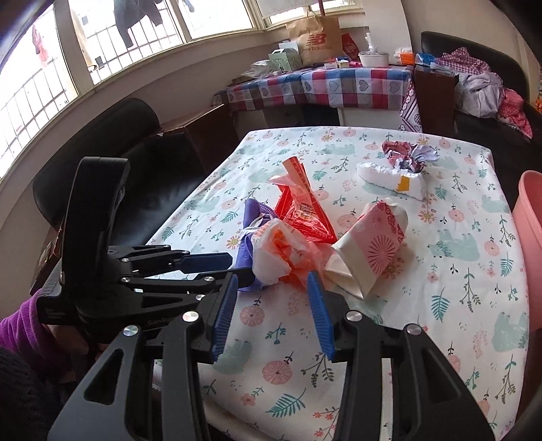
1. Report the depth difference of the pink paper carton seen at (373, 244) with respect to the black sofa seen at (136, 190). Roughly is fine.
approx. -25 inches
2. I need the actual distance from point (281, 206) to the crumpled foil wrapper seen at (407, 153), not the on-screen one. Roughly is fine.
approx. 8 inches
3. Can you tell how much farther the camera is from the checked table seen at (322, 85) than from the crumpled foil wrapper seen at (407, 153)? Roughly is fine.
approx. 24 inches
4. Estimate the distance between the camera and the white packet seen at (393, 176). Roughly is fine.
approx. 8 inches
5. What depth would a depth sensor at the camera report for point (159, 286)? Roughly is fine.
approx. 5 inches
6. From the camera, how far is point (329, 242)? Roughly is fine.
approx. 8 inches
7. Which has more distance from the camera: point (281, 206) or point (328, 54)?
point (328, 54)
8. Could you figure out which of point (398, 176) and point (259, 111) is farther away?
point (259, 111)
